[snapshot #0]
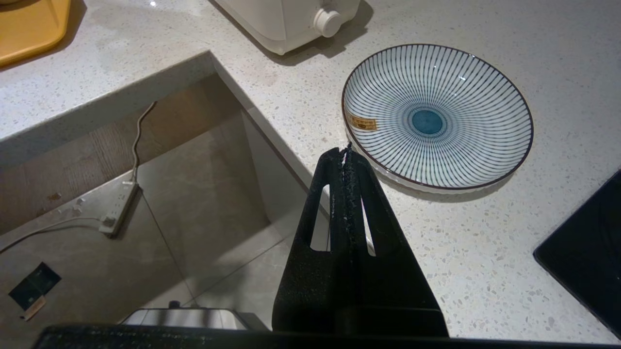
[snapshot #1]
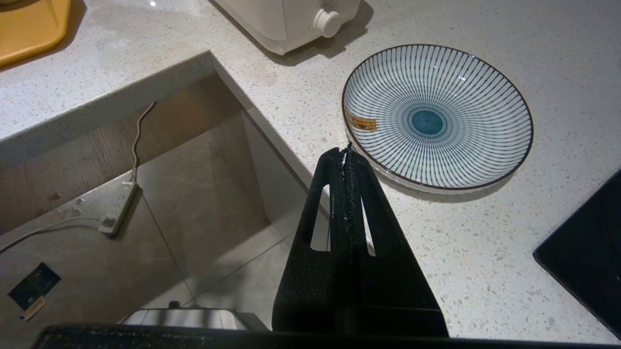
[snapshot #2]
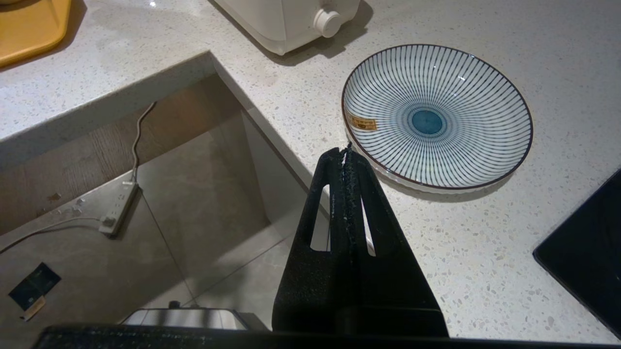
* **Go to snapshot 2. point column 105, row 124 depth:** 39 cm
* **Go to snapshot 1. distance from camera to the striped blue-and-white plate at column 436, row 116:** 33 cm
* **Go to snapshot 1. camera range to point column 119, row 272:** 111 cm
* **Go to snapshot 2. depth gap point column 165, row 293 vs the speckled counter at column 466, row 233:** 79 cm
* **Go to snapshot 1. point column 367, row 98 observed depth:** 34 cm
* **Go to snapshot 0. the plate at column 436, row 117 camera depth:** 33 cm
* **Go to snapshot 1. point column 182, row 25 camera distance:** 42 cm
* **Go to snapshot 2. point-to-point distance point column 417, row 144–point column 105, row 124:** 37 cm
